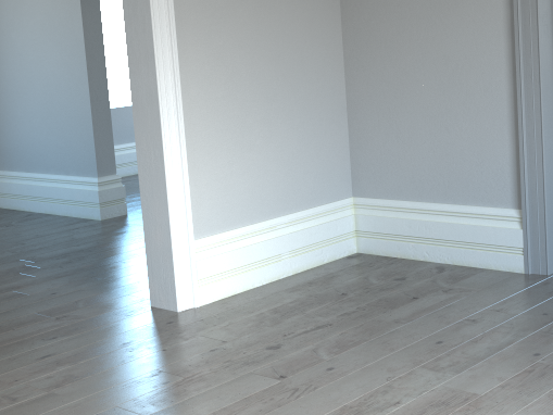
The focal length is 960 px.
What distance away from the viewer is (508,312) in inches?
186

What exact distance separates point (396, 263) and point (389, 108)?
37.2 inches

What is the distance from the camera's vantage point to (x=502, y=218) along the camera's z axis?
5458 millimetres

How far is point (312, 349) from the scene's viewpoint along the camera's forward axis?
173 inches

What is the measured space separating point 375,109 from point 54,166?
11.7 feet

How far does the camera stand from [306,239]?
5.84 metres

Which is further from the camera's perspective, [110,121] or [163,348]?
[110,121]

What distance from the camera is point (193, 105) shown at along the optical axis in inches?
203

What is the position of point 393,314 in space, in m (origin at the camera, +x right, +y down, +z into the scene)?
(0.58, 0.53, 4.83)

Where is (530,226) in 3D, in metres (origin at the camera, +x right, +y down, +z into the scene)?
(1.40, 0.10, 5.35)

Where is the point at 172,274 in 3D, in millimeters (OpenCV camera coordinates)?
(-554, 354, 5126)

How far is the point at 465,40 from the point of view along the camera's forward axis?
17.8ft

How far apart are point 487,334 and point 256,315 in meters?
1.19

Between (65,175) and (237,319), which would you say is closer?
(237,319)

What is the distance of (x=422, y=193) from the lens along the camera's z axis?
583cm

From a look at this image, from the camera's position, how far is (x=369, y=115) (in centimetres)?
599

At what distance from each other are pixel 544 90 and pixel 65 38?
14.3 ft

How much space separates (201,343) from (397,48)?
2258mm

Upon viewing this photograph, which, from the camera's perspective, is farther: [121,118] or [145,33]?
[121,118]

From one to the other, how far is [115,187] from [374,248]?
2.87 metres

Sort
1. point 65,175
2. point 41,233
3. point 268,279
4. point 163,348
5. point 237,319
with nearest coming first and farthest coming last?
point 163,348 → point 237,319 → point 268,279 → point 41,233 → point 65,175

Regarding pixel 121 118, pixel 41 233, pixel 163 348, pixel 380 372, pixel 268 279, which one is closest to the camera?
pixel 380 372

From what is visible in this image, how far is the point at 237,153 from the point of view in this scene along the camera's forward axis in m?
5.41
